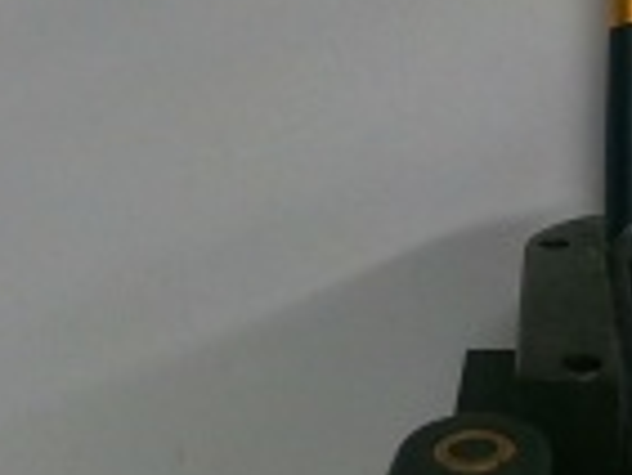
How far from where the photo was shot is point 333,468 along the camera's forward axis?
0.357 feet

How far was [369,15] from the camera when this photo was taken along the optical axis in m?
0.114

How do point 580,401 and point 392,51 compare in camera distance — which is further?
point 392,51

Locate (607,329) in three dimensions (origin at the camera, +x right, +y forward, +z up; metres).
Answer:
(0.024, 0.077, -0.008)

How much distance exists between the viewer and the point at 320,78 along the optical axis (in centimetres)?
11.4

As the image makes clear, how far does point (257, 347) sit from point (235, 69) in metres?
0.031

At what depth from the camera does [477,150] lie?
0.110m

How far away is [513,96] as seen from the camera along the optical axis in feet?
0.360

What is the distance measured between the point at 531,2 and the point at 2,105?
0.198ft

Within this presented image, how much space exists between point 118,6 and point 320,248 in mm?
36

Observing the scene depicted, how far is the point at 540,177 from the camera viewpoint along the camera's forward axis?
4.25 inches

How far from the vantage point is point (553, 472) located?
67 mm

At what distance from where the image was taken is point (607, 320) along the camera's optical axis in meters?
0.078

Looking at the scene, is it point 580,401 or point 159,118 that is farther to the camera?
point 159,118

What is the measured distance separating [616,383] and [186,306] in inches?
2.19

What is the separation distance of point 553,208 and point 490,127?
1.2 centimetres

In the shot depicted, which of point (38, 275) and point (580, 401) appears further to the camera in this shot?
point (38, 275)

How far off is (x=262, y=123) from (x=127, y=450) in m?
0.039

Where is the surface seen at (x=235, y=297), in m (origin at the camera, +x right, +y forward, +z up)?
(-0.008, 0.113, -0.007)

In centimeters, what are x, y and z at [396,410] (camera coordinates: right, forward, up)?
(0.9, 10.8, -1.9)

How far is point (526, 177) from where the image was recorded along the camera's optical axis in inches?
4.26
